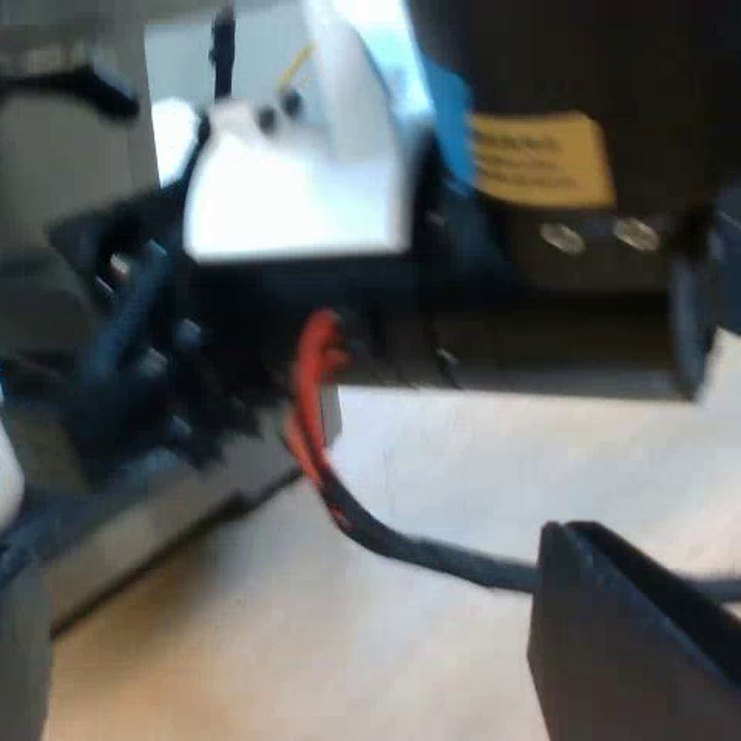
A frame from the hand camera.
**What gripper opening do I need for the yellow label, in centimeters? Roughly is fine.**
2

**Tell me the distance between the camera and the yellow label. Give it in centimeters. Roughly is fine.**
15

